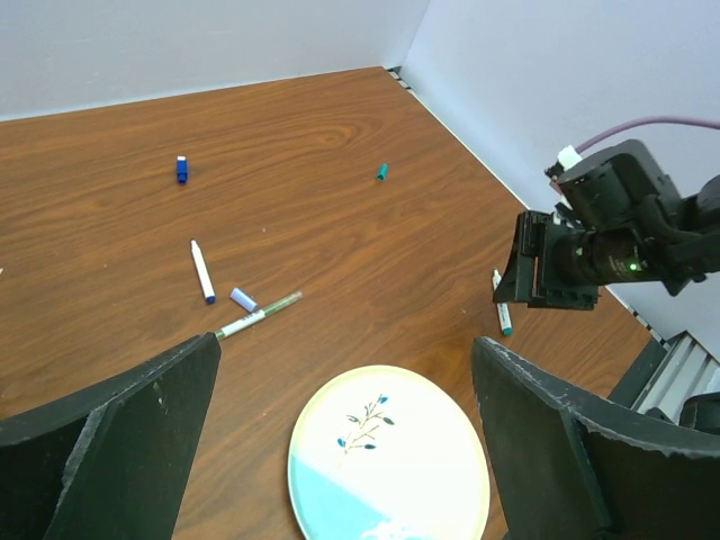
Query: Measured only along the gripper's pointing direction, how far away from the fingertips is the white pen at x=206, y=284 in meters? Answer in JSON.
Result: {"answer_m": 0.230}
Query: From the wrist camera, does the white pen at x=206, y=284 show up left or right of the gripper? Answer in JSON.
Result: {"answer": "left"}
